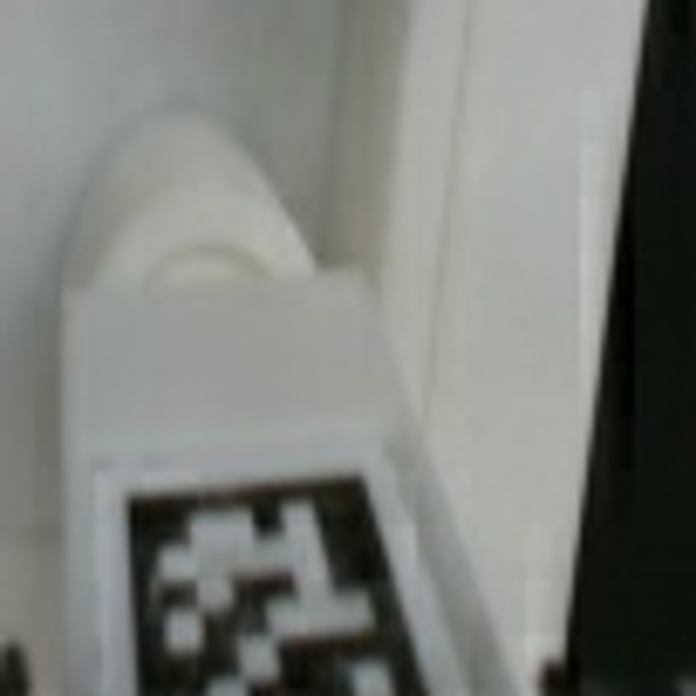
lens-to-spot at pixel (392,92) distance - 12.3 cm
the spot at pixel (658,371) depth from viewpoint - 16.7 cm
range to the spot at pixel (406,44) - 12.0 cm
3D distance between the spot at pixel (528,576) and the spot at pixel (590,201) - 2.6 cm
extra depth of the spot at pixel (692,133) over the spot at pixel (528,576) - 2.9 cm
the spot at pixel (590,310) depth value - 13.0 cm
estimated depth of the spot at pixel (590,201) - 12.7 cm
